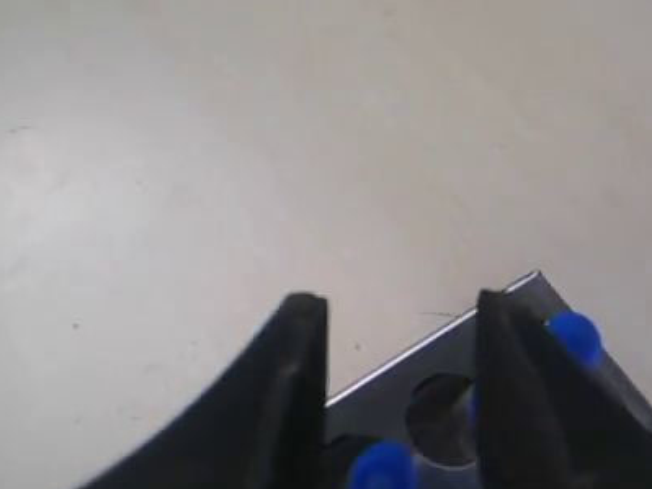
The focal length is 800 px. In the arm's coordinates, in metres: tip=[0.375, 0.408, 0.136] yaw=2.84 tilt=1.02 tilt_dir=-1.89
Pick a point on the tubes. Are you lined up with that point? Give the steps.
Tubes: pixel (381, 481)
Spot straight below the gripper: (394, 430)
Gap right in the picture ≈ -0.002 m
Gap up in the picture ≈ -0.009 m
Picture right, in the arm's axes = (cos(yaw), sin(yaw)) = (cos(2.84), sin(2.84)) = (-0.955, 0.297)
Picture up, in the arm's axes = (-sin(yaw), cos(yaw)) = (-0.297, -0.955)
Move = gap right * picture right + gap up * picture up = -0.002 * (-0.955, 0.297) + (-0.009) * (-0.297, -0.955) = (0.005, 0.008) m
Target = tip + move = (0.375, 0.408) + (0.005, 0.008) = (0.380, 0.416) m
Length of the move = sqrt(0.005^2 + 0.008^2) = 0.009 m
Lined up (within 0.02 m)? 0.009 < 0.02, so yes
